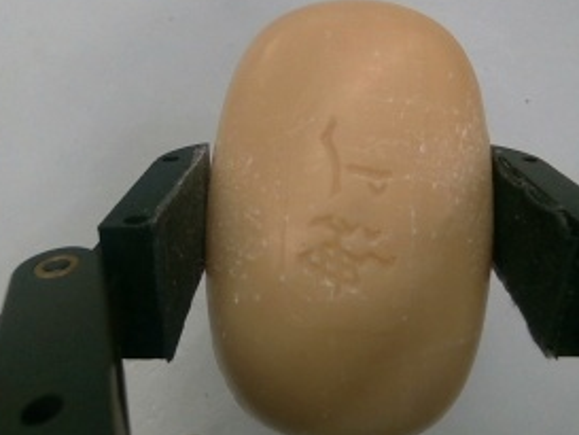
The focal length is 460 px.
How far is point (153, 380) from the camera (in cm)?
15.1
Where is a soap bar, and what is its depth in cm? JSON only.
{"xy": [348, 213], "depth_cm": 7.6}
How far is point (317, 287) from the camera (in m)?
0.075
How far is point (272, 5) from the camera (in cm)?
18.8
